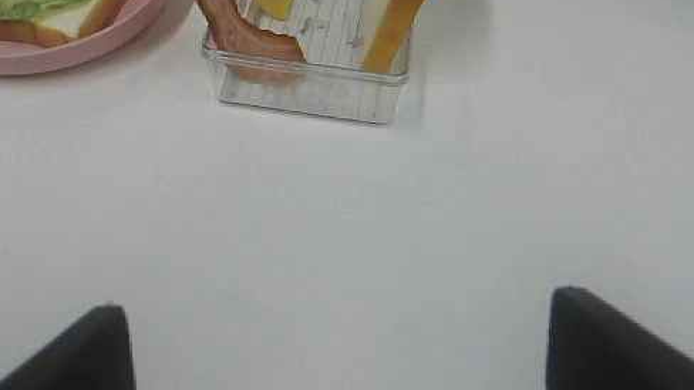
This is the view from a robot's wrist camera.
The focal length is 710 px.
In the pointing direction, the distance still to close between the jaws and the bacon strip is 36.0 cm.
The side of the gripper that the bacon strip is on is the left.
